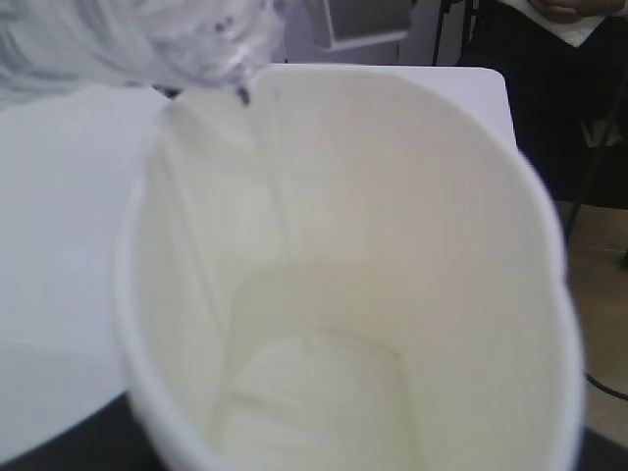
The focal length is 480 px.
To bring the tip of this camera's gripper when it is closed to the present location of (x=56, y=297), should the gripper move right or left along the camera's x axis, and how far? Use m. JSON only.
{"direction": "left", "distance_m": 0.192}

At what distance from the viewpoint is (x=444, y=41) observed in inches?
53.89

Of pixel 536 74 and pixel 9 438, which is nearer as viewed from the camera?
pixel 9 438

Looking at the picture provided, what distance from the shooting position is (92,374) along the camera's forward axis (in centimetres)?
30.6

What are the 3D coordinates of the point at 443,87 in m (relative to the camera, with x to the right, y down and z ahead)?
(0.154, -0.158, 0.580)

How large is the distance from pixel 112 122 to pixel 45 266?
23.7 cm

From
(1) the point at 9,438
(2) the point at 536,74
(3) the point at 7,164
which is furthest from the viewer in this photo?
(2) the point at 536,74

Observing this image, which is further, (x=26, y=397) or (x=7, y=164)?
(x=7, y=164)

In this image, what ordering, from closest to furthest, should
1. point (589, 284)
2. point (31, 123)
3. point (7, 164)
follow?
point (7, 164) < point (31, 123) < point (589, 284)

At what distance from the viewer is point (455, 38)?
4.444 ft

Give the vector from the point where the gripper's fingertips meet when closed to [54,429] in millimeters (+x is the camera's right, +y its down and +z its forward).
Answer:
(-152, 89, 160)

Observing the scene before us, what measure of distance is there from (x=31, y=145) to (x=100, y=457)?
563 mm

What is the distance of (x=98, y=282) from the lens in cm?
36.7

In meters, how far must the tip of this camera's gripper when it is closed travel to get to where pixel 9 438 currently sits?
0.25

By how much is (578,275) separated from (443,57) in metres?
0.70

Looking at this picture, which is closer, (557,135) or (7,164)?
(7,164)

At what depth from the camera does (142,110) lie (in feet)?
1.92

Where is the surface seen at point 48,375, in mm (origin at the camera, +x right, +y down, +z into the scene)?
(-168, 98, 308)

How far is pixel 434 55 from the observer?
4.450 feet

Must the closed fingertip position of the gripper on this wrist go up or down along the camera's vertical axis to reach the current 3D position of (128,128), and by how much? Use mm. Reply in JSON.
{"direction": "up", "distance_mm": 137}

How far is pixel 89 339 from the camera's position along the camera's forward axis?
328 millimetres

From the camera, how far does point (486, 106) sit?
0.54m

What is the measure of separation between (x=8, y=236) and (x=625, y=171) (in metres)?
1.19

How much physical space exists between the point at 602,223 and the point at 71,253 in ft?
4.63

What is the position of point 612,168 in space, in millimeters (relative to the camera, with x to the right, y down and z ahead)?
(680, -117, 1110)

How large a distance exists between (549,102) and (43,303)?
3.612 feet

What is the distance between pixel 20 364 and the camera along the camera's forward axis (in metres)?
0.32
